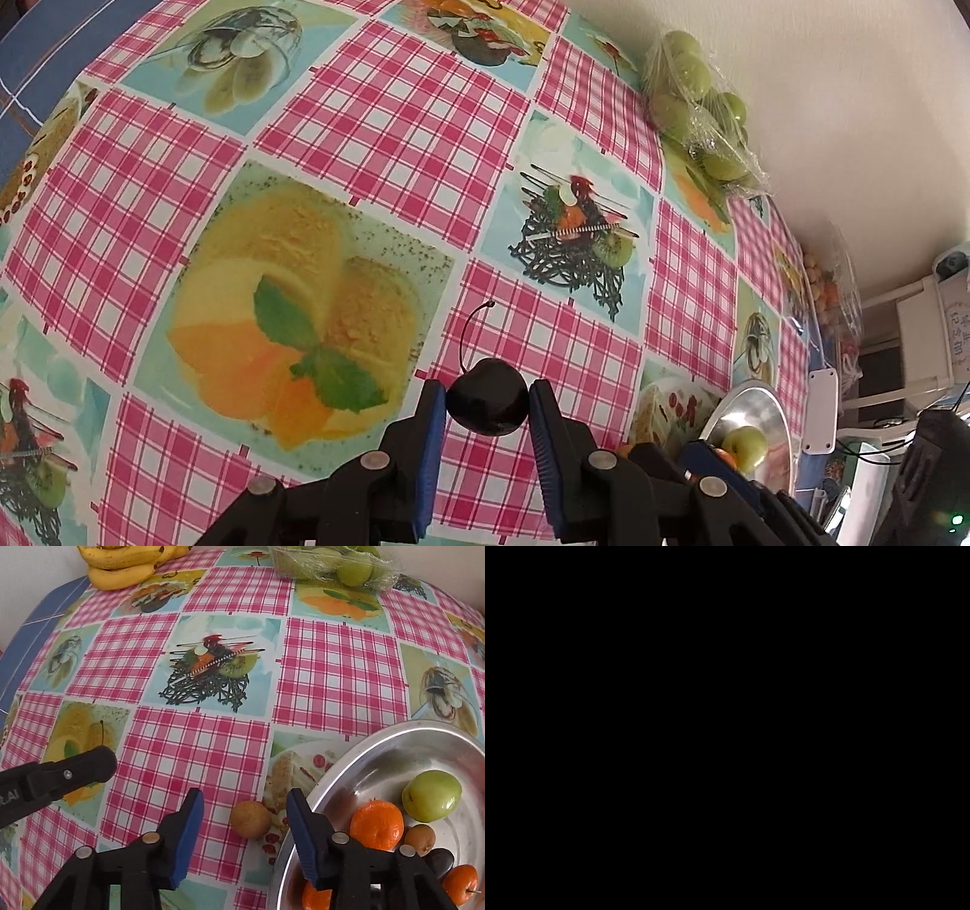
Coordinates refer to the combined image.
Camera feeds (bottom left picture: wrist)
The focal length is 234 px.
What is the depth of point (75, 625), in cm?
28.5
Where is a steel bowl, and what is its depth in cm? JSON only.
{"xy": [428, 727], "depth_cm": 13.2}
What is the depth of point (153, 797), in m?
0.17
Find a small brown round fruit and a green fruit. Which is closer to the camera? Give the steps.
Small brown round fruit: at (251, 820), depth: about 13.5 cm
Green fruit: at (432, 795), depth: about 11.5 cm
Depths: 11.5 < 13.5
Closer to the camera: green fruit
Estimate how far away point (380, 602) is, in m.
0.23
